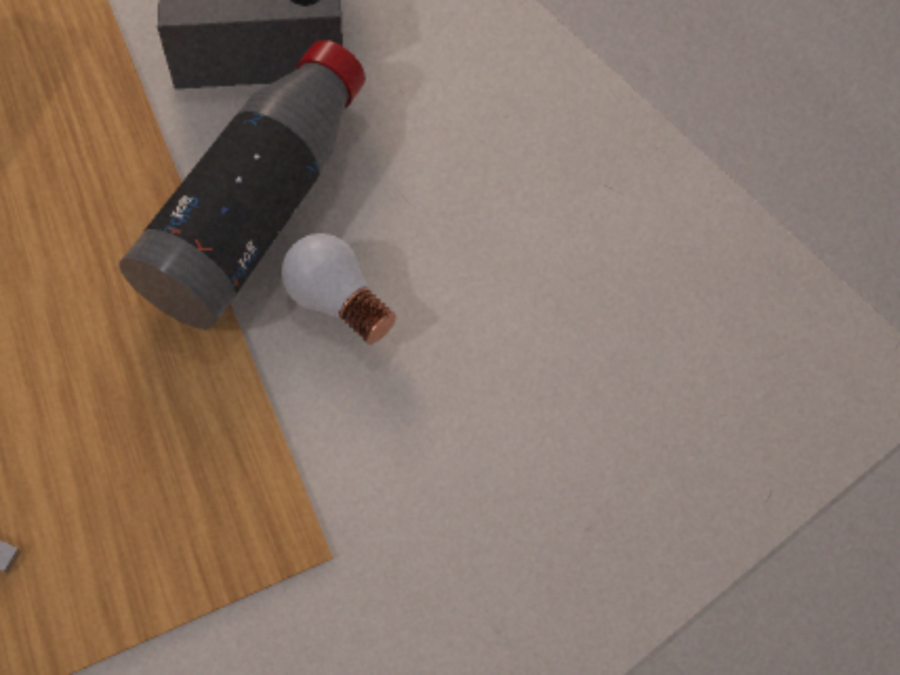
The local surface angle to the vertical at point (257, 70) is 0°.
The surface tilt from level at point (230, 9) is 0°.
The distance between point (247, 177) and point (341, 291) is 5.9 cm.
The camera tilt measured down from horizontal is 64°.
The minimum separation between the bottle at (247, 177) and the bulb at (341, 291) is 0.8 cm.
